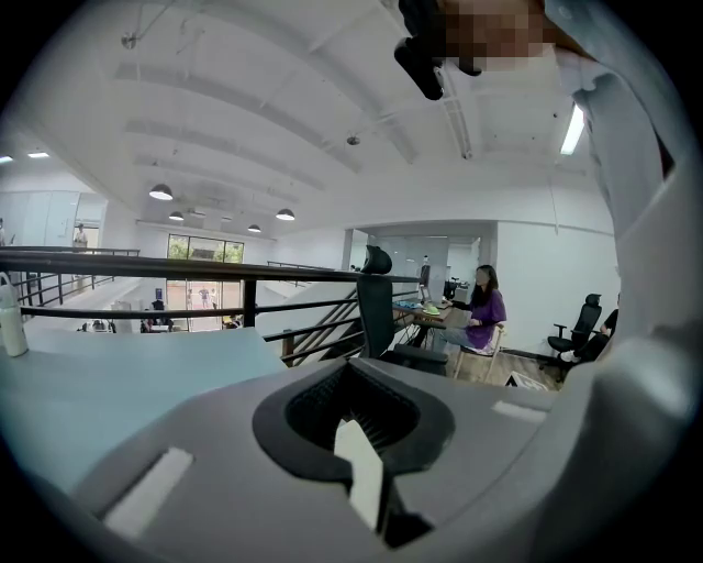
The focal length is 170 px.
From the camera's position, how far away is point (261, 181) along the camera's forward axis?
4385mm

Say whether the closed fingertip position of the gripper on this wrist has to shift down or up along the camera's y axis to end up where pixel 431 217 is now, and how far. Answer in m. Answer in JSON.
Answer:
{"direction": "up", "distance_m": 1.385}

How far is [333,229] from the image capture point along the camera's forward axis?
507.2 cm

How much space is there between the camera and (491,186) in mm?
2349

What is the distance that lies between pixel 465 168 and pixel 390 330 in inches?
147.22

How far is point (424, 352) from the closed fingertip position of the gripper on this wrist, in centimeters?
68.6

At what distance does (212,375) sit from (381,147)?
426.4 cm

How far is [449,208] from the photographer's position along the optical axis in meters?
2.948

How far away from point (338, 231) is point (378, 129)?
300.1 centimetres

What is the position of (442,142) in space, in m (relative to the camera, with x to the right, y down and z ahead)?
(1.847, -2.664, 2.415)

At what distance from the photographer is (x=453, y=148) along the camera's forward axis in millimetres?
2472

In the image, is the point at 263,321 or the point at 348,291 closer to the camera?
the point at 263,321

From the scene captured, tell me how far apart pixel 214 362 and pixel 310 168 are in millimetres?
4977

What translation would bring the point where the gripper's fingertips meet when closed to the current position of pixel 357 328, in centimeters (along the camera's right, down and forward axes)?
(15.1, 71.3, 239.9)

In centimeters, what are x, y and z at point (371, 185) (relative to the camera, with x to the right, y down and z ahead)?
(67.1, -256.4, 414.7)

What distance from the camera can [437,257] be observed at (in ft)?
15.079

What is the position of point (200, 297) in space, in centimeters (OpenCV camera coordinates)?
(-541.0, 68.1, 491.4)

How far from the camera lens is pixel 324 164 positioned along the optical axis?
12.568 ft

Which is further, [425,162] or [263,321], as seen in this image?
[425,162]

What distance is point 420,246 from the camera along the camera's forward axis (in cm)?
495.8

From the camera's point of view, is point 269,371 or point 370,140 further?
point 370,140

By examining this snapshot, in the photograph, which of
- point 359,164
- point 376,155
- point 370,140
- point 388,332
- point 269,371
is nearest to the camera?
point 269,371

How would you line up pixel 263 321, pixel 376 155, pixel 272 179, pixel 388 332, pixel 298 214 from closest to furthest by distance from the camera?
pixel 388 332
pixel 263 321
pixel 376 155
pixel 272 179
pixel 298 214

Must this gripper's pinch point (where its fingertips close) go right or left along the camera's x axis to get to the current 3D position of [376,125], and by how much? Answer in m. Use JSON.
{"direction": "right", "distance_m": 0.508}

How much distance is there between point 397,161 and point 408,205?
3.629ft

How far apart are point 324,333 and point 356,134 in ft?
12.838

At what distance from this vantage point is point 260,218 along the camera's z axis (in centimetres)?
580.7
